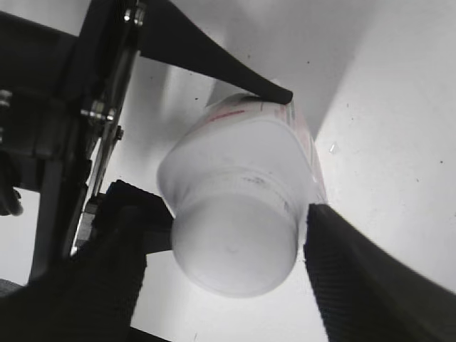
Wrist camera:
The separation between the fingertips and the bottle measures 0.9 in.
